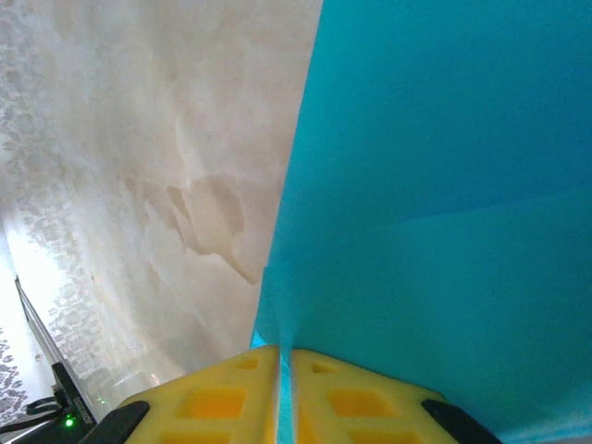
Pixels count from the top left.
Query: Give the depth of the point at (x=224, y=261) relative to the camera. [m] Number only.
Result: 0.108
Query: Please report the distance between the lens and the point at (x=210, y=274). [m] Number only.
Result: 0.116
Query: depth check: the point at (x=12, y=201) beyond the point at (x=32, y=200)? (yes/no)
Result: Yes.
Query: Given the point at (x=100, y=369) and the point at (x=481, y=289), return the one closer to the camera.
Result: point at (x=481, y=289)
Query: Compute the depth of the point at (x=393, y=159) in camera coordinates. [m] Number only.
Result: 0.061
